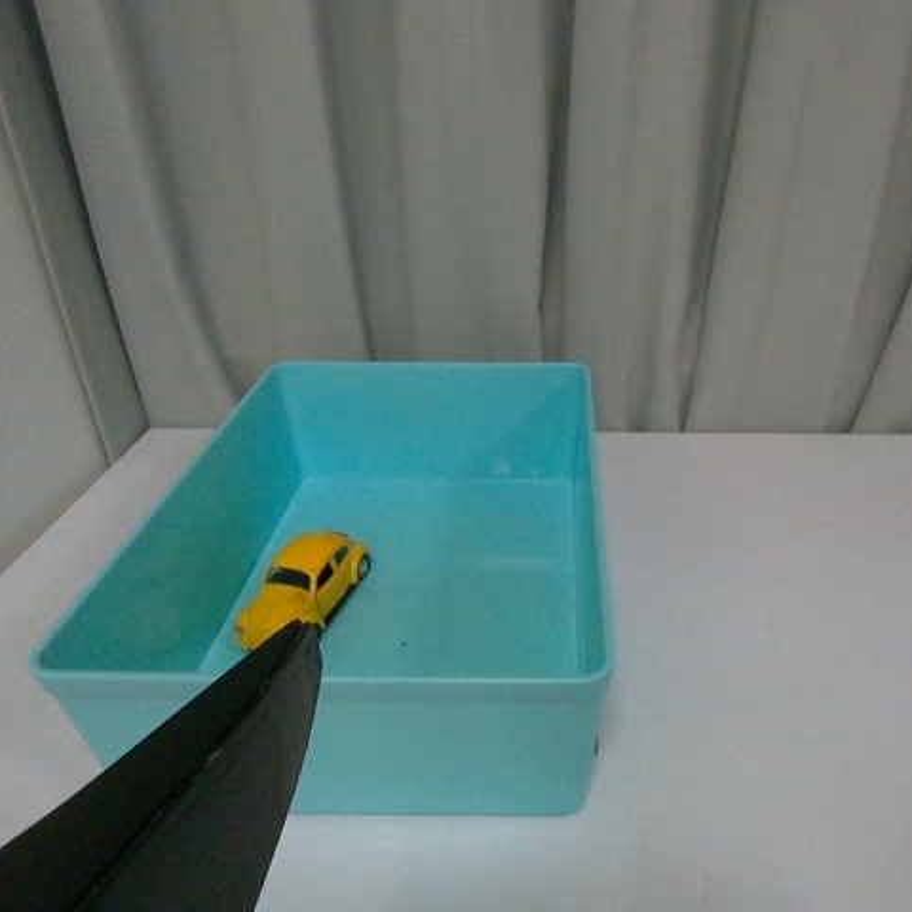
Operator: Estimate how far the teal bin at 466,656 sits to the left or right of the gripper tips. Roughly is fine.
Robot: 5cm to the left
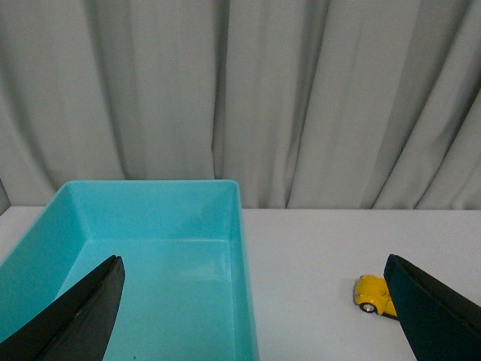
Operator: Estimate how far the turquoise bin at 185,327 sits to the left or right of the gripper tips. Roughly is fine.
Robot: 5cm to the left
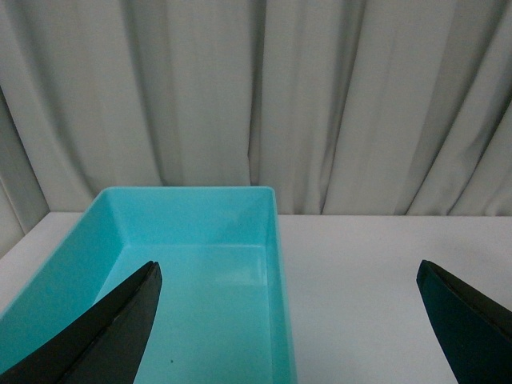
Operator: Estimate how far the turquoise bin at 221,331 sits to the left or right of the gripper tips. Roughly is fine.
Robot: 5cm to the left
